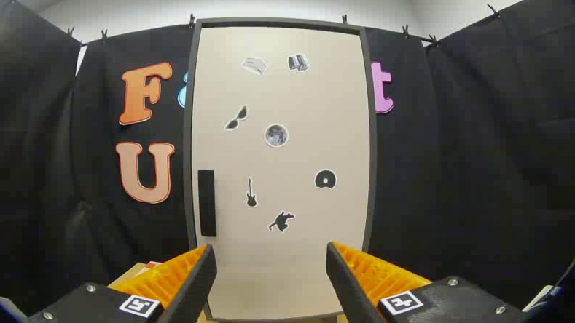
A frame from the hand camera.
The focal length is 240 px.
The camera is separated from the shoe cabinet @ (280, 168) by 43 cm.
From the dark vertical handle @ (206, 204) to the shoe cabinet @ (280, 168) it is 15 cm.
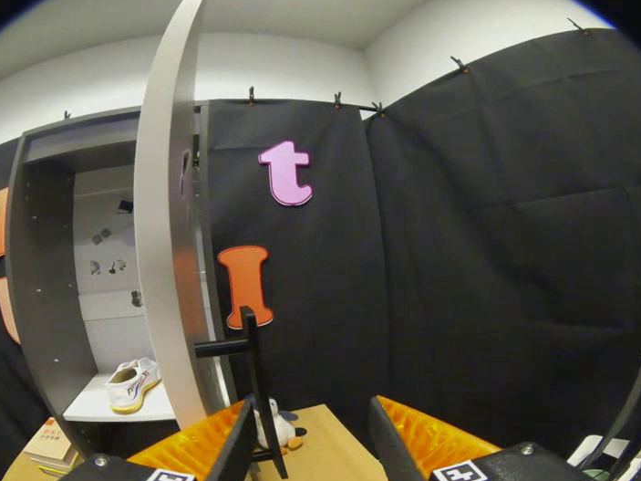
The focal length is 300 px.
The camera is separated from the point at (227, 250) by 90 cm.
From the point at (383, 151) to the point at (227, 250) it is 67 cm.
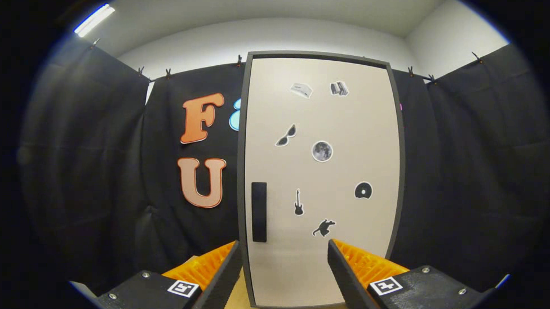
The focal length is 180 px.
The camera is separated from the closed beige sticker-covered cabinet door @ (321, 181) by 35 cm.
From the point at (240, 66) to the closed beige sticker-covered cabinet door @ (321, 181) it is 100 cm.
